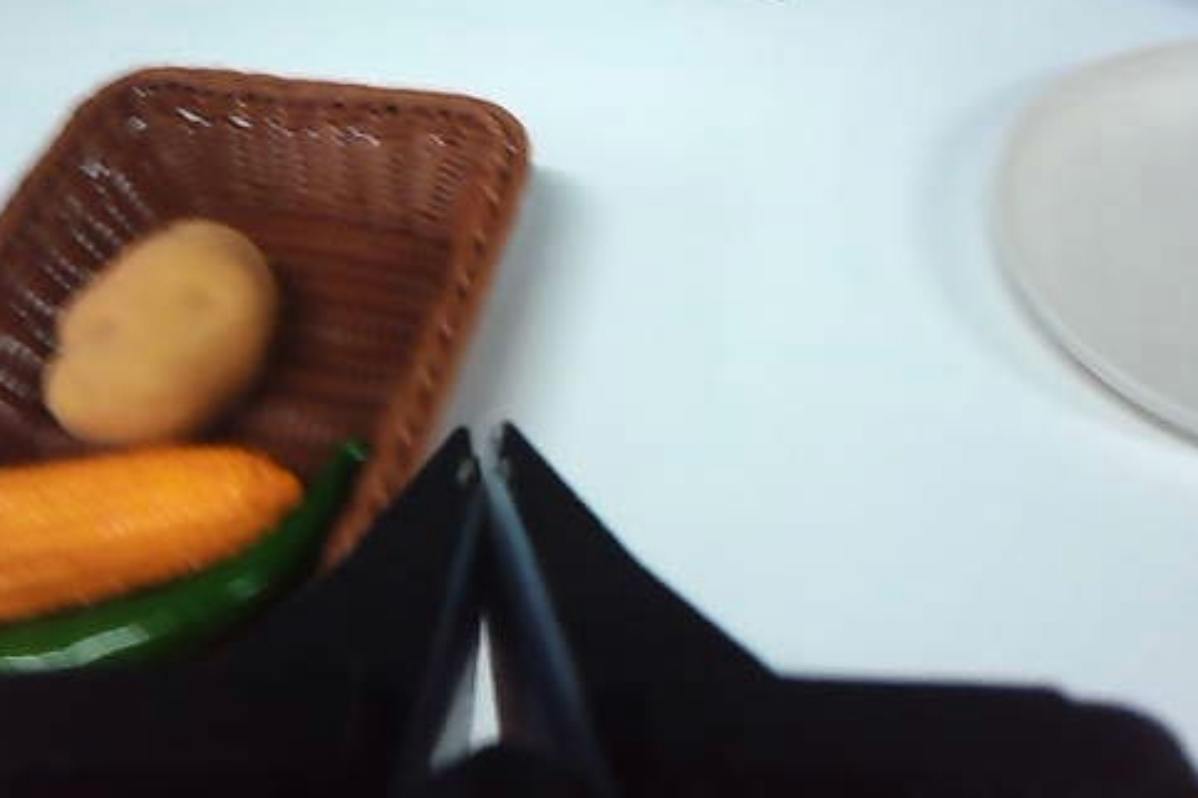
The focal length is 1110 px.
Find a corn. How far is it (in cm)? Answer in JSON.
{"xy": [6, 543], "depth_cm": 34.2}
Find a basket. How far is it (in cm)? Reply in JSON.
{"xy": [375, 194], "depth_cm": 46.5}
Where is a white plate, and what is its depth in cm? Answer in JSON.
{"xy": [1129, 177], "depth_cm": 44.8}
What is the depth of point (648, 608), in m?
0.088
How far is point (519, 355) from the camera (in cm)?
43.7
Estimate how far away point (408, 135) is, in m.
0.445
